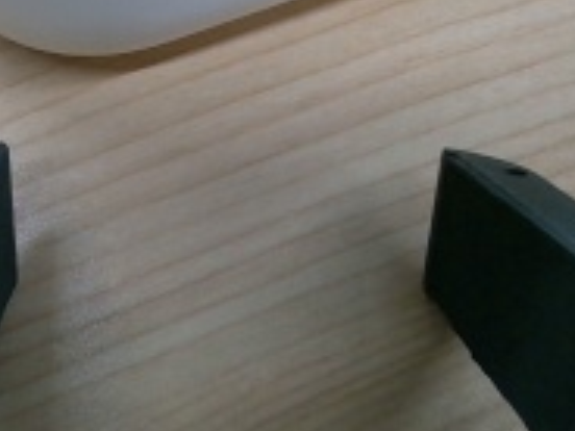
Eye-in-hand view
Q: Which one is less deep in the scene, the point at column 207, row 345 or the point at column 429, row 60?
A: the point at column 207, row 345
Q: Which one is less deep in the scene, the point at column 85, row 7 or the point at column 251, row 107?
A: the point at column 85, row 7
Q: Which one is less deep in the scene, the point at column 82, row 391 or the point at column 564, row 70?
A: the point at column 82, row 391
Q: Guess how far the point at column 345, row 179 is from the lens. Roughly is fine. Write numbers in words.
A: twelve centimetres
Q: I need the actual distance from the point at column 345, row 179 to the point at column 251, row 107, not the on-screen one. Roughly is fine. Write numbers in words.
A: two centimetres
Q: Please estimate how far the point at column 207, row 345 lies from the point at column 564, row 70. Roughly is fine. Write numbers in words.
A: nine centimetres
